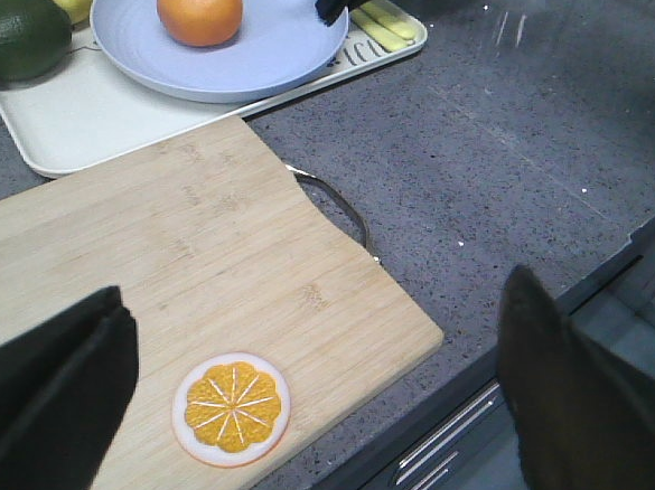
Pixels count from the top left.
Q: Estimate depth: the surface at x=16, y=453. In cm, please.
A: 7.0 centimeters.
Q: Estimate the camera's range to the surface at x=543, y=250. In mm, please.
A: 379 millimeters.
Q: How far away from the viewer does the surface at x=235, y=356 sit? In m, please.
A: 0.300 meters.
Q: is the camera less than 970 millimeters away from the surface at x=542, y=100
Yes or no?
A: Yes.
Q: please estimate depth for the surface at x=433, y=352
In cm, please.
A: 32.1 centimeters.
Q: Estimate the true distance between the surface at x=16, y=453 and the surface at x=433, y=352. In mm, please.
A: 273 millimeters.
